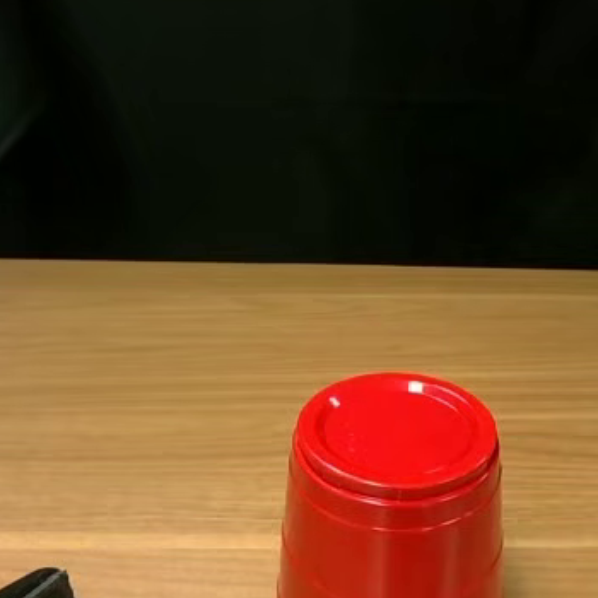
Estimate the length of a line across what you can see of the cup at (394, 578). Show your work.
Actual size: about 7.2 cm
Edge pixels: (279, 578), (501, 578)
Apparent size = 501 - 279 = 222 px
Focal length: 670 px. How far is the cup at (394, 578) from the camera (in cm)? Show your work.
Distance = focal length * actual size / apparent size = 670 * 7.2 / 222 = 21.7 cm
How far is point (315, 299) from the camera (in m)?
0.55
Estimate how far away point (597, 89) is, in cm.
57.8
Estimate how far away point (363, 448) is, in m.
0.19
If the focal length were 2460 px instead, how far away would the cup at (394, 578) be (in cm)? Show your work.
Distance = focal length * actual size / apparent size = 2460 * 7.2 / 222 = 79.8 cm
